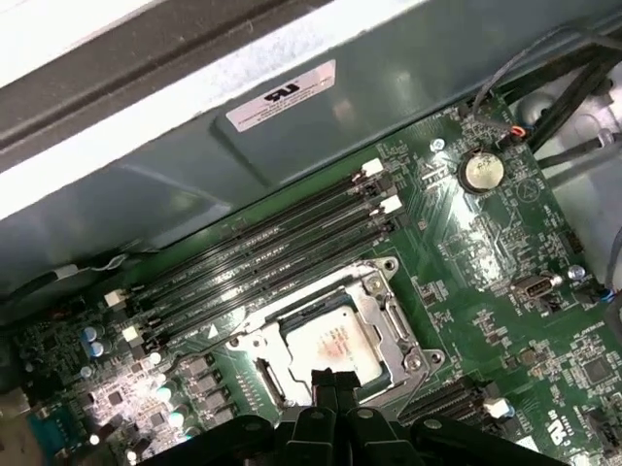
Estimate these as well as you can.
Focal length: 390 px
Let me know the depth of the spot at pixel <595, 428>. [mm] Roughly 202 mm.
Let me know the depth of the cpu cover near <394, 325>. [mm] Roughly 201 mm.
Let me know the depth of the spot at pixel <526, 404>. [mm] Roughly 205 mm.
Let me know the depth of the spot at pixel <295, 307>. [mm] Roughly 207 mm.
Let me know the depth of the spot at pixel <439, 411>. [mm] Roughly 202 mm.
